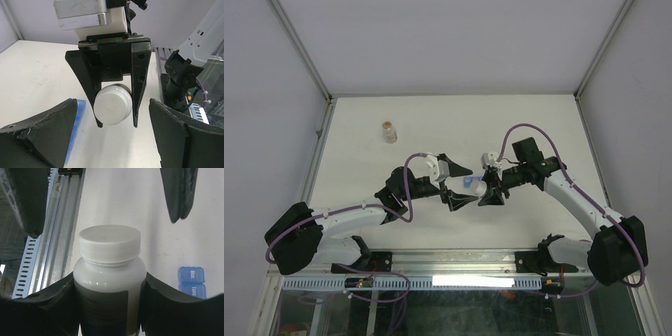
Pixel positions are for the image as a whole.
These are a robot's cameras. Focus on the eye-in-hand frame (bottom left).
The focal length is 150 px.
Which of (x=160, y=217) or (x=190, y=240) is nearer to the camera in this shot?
(x=190, y=240)

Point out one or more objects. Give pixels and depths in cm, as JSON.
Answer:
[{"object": "blue pill organiser", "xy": [191, 280], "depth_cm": 24.8}, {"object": "white pill bottle", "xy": [104, 290], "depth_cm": 8.5}, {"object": "ribbed cap", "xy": [109, 245], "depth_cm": 7.8}]

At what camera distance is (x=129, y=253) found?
0.083 meters

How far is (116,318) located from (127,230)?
57 millimetres

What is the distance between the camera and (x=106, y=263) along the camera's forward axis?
0.269 feet

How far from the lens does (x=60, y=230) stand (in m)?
0.351

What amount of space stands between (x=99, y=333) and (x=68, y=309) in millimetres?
30

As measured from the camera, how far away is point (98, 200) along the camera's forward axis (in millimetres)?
355

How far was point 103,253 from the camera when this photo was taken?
80 millimetres

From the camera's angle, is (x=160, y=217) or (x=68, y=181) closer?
(x=160, y=217)

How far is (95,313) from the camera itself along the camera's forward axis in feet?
0.306

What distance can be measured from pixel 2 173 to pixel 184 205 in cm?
9.0

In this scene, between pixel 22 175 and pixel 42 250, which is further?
pixel 42 250

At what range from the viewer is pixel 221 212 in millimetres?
296

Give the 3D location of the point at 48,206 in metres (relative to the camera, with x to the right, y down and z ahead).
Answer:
(-0.168, -0.120, 0.379)

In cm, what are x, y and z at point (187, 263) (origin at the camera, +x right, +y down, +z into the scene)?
(14.6, 2.3, 27.8)

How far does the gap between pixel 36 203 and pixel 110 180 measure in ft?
1.044

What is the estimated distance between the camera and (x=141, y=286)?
94 millimetres
